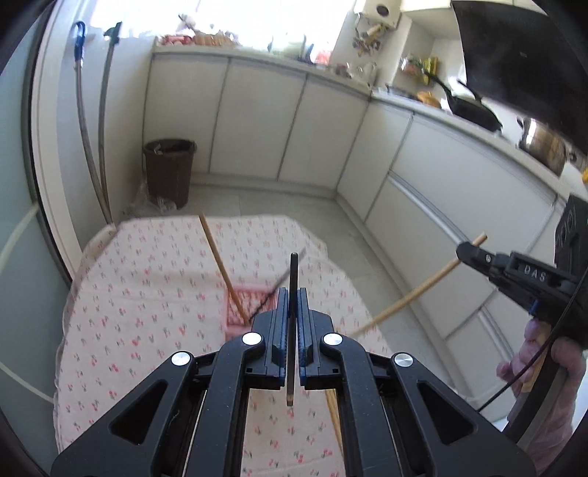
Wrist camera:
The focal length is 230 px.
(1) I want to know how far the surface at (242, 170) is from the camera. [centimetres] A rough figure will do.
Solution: 121 cm
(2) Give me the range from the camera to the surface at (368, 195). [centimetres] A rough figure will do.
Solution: 114 cm
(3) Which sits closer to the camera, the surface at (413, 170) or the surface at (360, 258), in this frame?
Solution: the surface at (413, 170)
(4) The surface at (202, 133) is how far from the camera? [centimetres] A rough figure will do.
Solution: 100 cm
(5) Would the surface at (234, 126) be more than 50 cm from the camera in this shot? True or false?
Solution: true
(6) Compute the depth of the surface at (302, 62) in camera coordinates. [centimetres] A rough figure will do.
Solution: 115 cm
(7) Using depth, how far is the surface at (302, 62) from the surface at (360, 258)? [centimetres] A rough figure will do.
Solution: 129 cm
